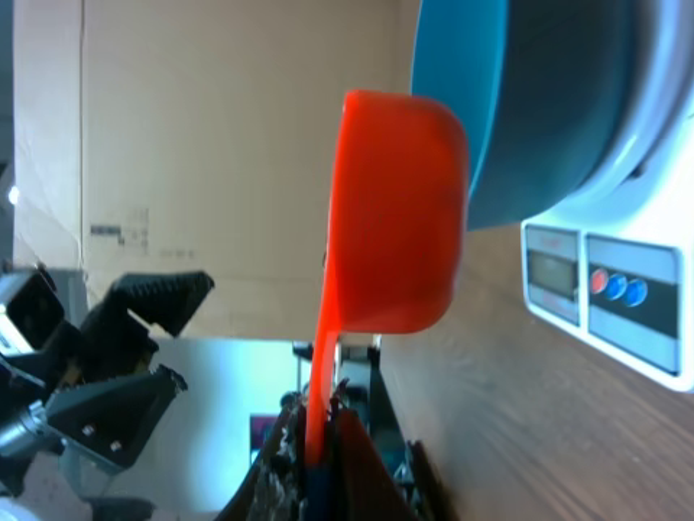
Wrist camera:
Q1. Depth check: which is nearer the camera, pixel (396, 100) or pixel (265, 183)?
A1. The nearer one is pixel (396, 100).

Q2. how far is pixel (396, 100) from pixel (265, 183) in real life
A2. About 953 mm.

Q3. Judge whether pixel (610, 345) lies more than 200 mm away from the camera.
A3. yes

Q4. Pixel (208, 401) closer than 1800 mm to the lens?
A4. no

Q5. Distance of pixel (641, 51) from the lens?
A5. Pixel (641, 51) sits about 188 mm away.

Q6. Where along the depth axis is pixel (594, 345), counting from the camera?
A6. About 260 mm from the camera.

